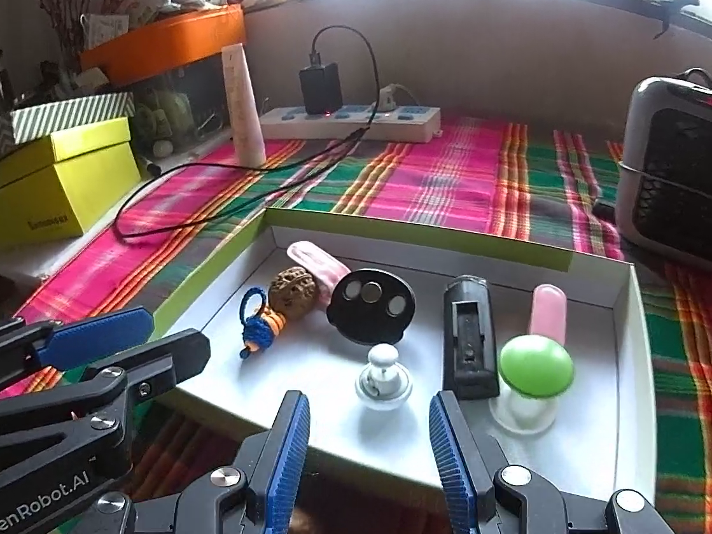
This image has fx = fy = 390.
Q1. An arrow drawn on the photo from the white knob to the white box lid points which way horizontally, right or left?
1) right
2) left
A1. 1

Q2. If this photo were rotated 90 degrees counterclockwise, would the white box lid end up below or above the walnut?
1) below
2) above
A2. 2

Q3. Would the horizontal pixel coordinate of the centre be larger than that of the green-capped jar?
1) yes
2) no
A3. 2

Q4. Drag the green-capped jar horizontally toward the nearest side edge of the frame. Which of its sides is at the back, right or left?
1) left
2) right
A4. 1

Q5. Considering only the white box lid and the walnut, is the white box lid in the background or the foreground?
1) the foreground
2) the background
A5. 1

